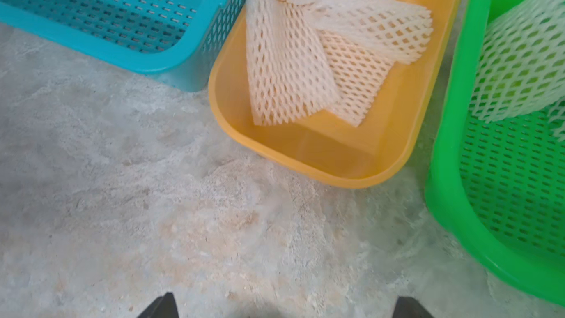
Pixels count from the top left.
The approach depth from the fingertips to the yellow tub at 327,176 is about 107 mm.
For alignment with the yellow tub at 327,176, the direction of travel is right.
